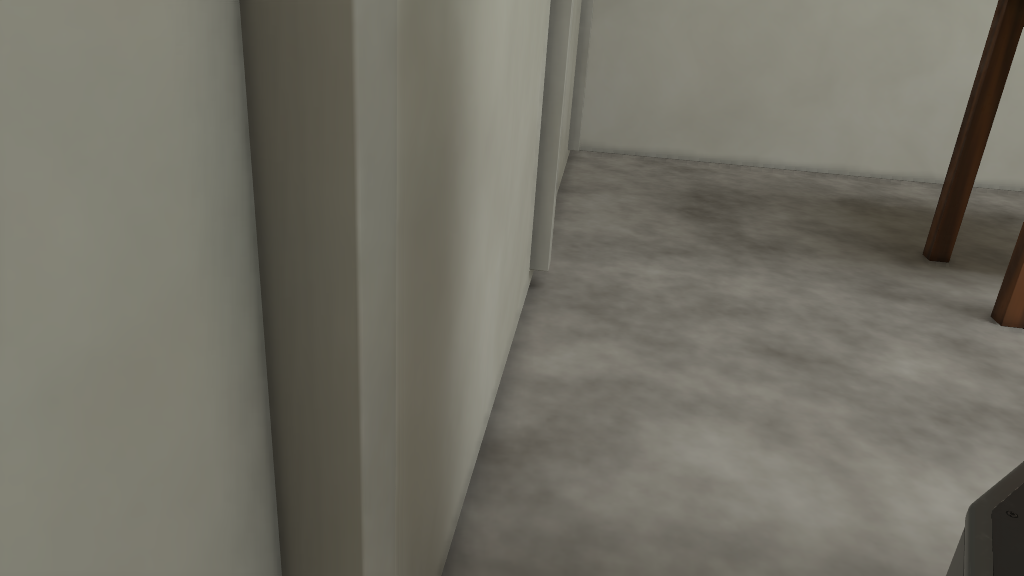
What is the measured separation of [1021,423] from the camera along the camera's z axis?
1210 mm

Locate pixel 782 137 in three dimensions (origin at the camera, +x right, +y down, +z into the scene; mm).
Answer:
(1013, -564, 2778)

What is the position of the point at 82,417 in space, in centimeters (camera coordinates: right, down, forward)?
(-11.0, 3.3, 19.0)

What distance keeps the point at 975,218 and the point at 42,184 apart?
2.702m

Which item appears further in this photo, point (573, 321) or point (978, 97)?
point (978, 97)

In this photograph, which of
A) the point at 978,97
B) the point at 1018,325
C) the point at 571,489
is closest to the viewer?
the point at 571,489

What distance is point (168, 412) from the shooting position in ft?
0.757

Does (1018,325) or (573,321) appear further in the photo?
(1018,325)

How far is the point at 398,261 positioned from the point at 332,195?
0.221 meters

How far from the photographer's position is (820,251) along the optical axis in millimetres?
1953

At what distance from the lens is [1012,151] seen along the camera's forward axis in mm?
2688

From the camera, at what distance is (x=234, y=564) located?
0.290 m

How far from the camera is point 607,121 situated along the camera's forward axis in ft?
9.327

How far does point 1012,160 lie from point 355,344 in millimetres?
3096

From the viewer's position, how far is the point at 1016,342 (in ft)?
4.928

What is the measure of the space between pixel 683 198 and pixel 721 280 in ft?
2.268

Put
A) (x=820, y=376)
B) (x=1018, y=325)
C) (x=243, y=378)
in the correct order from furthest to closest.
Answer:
(x=1018, y=325) > (x=820, y=376) > (x=243, y=378)

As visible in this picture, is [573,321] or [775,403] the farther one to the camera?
[573,321]

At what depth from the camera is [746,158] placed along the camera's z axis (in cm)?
282.5

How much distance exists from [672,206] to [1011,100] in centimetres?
139.4

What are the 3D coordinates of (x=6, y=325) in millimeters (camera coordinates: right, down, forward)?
(-110, 8, 162)

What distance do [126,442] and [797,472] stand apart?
1.005 metres

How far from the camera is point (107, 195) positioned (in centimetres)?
19.0
